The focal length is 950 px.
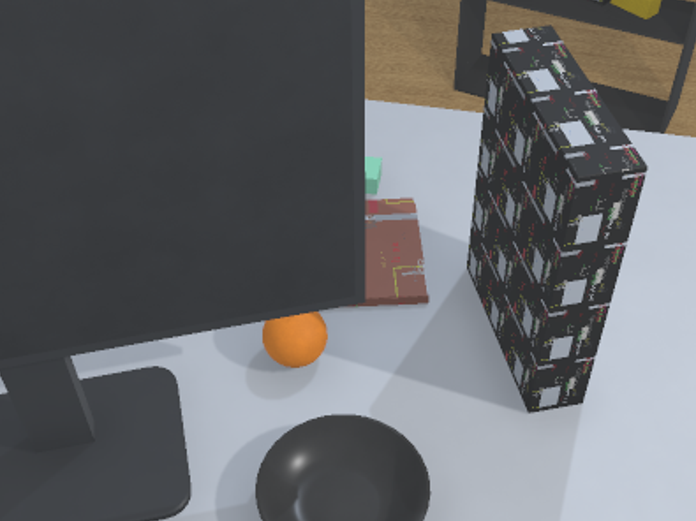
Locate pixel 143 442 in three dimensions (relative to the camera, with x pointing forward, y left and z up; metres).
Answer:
(0.874, 0.190, -0.170)

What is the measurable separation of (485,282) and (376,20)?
6.630ft

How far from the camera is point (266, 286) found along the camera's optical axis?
0.77 metres

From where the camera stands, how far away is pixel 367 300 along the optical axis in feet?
3.27

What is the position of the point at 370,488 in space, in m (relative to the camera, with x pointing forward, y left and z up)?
(0.845, -0.020, -0.204)

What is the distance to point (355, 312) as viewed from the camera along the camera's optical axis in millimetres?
997

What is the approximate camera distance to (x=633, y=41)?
2.75 metres

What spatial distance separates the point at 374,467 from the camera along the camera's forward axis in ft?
2.81

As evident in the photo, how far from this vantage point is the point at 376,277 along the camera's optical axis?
3.333 ft

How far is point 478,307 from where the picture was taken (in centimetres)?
100.0

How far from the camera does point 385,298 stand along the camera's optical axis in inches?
39.20

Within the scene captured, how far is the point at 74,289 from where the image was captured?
0.72m

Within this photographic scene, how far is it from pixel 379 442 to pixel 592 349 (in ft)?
0.68

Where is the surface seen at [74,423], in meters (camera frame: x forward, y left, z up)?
(0.850, 0.248, -0.148)
